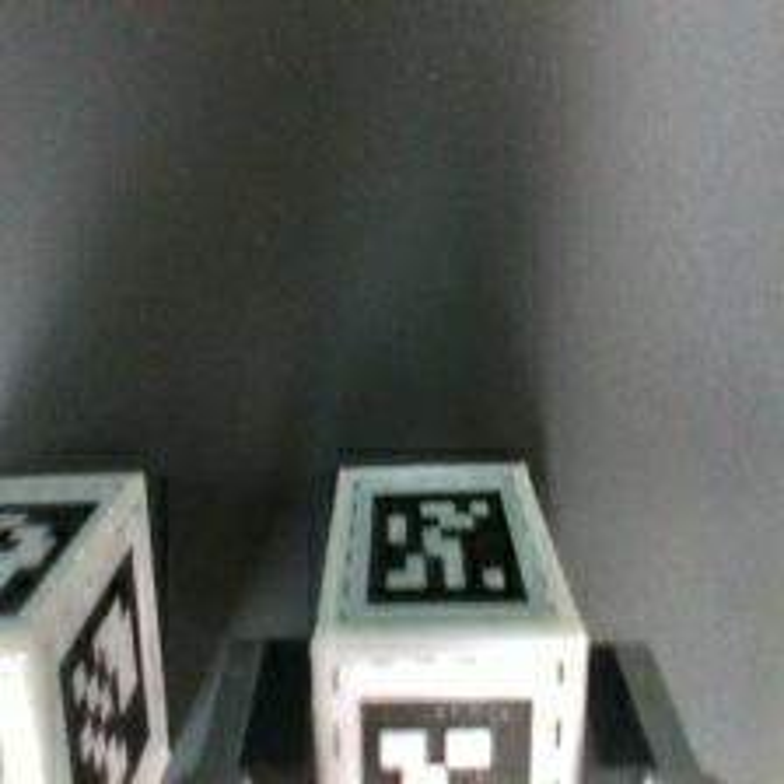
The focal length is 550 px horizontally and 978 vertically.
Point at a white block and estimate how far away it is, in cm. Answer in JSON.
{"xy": [442, 649], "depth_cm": 6.2}
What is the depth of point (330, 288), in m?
0.085
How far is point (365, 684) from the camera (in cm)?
6.2
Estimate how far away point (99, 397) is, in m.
0.087
